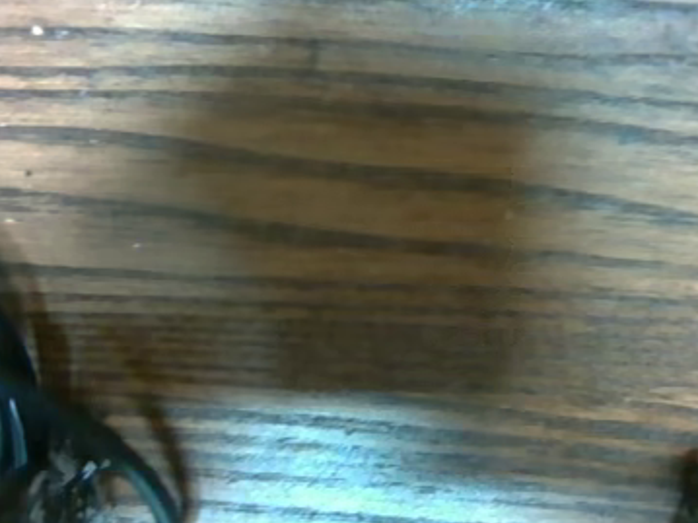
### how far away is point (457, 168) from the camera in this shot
Around 8.6 centimetres.

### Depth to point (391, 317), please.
About 9.2 centimetres.

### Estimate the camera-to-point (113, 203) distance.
Its depth is about 9.2 centimetres.

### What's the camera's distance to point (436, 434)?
9.6 centimetres or so.

